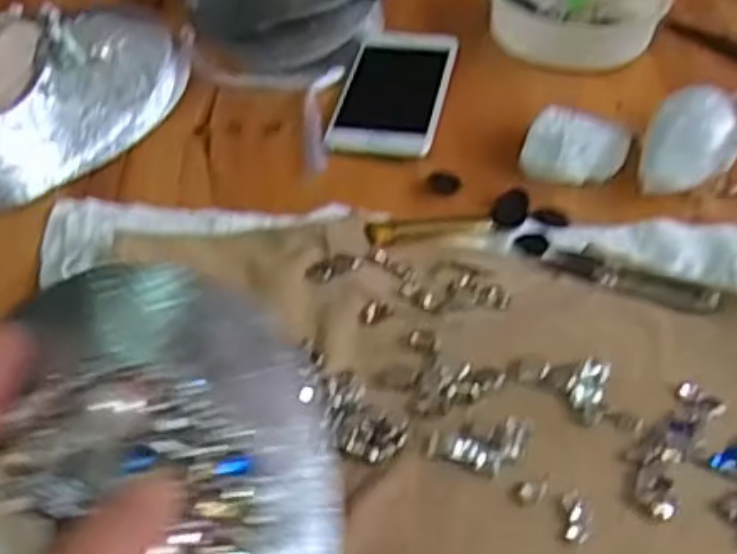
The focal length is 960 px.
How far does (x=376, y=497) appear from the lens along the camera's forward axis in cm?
46.6

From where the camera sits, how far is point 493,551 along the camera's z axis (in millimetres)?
451

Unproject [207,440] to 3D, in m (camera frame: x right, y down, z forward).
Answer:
(-0.046, 0.047, 0.270)

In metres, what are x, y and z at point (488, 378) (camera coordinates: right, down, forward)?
(0.066, 0.055, 0.524)

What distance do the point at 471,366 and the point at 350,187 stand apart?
0.602 feet

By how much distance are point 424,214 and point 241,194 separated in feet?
0.42

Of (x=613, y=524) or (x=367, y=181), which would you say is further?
(x=367, y=181)

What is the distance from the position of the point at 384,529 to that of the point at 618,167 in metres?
0.34

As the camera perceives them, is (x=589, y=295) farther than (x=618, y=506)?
Yes

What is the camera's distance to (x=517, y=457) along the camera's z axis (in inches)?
19.25

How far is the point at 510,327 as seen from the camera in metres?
0.55

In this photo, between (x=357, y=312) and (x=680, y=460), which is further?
(x=357, y=312)

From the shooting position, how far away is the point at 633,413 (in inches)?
20.32

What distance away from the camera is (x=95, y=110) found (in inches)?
25.79

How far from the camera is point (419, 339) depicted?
1.761 feet

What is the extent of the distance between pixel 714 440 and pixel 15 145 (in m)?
0.46

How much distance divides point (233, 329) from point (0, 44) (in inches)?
17.23

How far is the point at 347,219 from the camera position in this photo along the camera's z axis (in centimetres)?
60.5

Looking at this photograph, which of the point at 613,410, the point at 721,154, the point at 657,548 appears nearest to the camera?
the point at 657,548

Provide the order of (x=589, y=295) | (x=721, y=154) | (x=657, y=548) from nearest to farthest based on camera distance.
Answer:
(x=657, y=548)
(x=589, y=295)
(x=721, y=154)

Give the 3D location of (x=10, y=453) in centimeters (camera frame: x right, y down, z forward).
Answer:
(-10.3, 5.1, 27.1)

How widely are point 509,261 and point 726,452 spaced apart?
169 millimetres

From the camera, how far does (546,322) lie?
55.4cm
